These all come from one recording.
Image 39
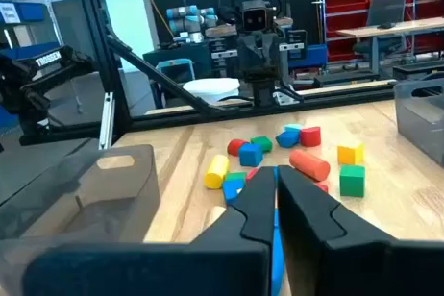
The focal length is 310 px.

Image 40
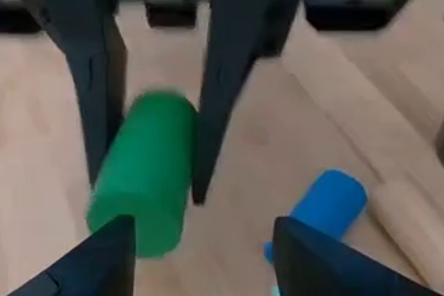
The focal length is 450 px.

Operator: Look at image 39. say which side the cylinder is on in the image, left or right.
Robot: right
